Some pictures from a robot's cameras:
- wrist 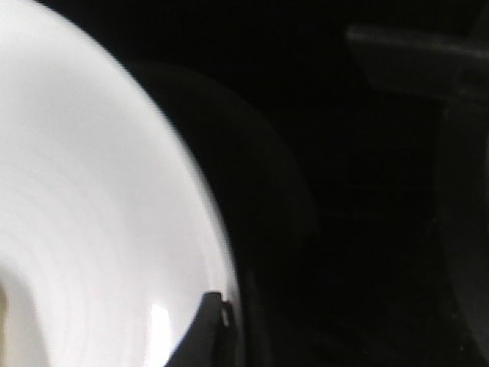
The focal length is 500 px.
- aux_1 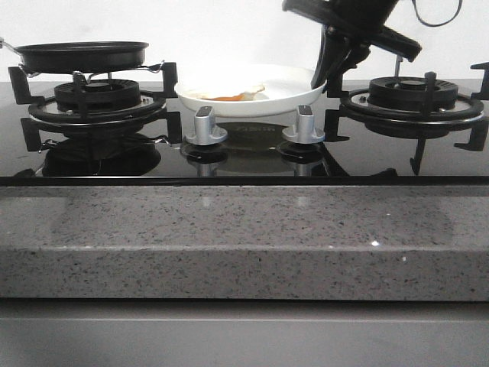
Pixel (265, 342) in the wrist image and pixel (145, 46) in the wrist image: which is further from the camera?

pixel (145, 46) in the wrist image

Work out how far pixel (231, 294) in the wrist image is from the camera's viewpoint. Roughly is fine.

11cm

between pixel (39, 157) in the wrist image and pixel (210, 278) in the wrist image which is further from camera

pixel (39, 157) in the wrist image

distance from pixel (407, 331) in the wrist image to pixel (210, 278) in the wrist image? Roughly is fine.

7cm

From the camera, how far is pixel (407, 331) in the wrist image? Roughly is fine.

15cm

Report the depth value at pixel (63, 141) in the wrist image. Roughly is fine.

14cm

